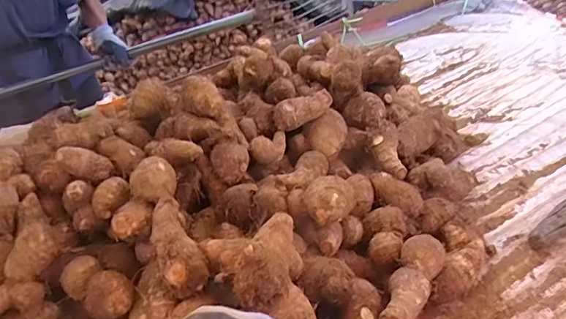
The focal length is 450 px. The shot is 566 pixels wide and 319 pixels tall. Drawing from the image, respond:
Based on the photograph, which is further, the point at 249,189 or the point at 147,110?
the point at 147,110

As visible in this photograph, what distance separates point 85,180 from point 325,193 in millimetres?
279

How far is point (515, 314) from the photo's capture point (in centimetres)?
50.7

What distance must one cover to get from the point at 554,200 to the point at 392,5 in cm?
66.8

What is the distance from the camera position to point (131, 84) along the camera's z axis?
2.514 m

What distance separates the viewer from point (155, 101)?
64.7cm

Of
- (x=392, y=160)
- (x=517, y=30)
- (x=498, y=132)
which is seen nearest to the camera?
(x=392, y=160)

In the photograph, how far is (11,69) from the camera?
140.6cm

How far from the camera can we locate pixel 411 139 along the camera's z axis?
0.653 meters

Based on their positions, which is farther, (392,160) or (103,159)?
(392,160)

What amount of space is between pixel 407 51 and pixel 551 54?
31.8 cm

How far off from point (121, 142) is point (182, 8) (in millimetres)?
2289

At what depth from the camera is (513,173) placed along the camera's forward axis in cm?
71.9

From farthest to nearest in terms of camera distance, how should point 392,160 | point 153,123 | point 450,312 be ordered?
point 153,123 > point 392,160 > point 450,312

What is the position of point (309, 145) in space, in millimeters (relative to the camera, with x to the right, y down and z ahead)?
(37, -20, 629)

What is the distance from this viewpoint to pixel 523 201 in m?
0.656

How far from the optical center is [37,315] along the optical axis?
17.84 inches

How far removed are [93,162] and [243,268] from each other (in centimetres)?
24.7

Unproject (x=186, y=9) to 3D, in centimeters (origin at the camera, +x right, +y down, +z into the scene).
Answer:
(-56.7, -88.0, 265.9)

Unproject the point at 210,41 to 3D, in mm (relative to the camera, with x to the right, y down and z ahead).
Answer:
(-416, -682, 2625)

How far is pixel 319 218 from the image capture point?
1.559ft

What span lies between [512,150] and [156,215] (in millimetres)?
602

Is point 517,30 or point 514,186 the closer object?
point 514,186
